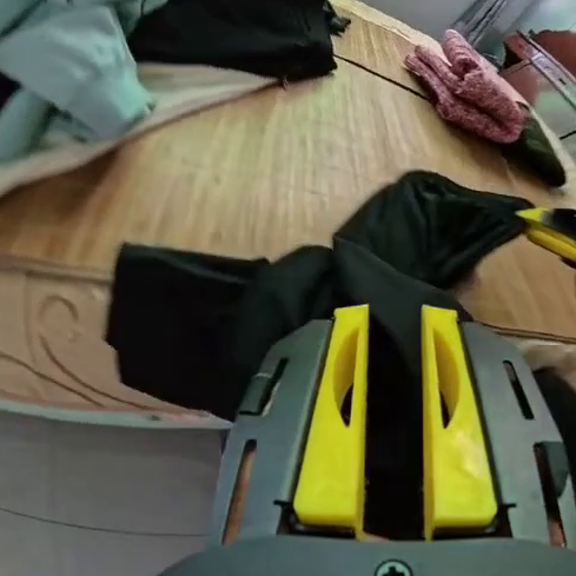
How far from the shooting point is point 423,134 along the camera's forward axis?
63.8 centimetres

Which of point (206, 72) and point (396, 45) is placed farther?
point (396, 45)

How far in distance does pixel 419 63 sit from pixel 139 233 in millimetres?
906

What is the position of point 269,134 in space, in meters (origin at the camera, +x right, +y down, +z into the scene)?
(-0.036, -0.217, 0.458)

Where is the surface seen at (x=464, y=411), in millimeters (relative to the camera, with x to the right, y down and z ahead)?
(42, 31, 70)

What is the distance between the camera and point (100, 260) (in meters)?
0.29

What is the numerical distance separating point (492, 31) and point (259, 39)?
2337 mm

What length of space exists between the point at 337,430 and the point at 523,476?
0.147ft

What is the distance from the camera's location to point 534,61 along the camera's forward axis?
121.3 centimetres

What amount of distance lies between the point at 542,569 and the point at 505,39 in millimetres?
2501

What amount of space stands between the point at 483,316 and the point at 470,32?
2.48 m

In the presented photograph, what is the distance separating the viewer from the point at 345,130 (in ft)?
1.75

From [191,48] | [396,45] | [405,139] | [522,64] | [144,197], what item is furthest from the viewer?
[522,64]

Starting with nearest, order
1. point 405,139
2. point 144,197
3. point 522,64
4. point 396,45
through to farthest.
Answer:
point 144,197 < point 405,139 < point 396,45 < point 522,64

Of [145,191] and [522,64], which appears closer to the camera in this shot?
[145,191]

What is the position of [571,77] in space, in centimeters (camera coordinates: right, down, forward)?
(122.9, -107.7, 99.0)

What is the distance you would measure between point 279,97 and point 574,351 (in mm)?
676

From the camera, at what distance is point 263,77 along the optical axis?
1.713ft

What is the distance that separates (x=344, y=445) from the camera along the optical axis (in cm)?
7.0

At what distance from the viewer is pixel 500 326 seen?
0.38 meters

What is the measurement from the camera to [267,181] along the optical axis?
0.40 m

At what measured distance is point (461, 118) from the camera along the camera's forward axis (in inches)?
28.11

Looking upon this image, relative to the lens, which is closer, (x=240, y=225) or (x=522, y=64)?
(x=240, y=225)
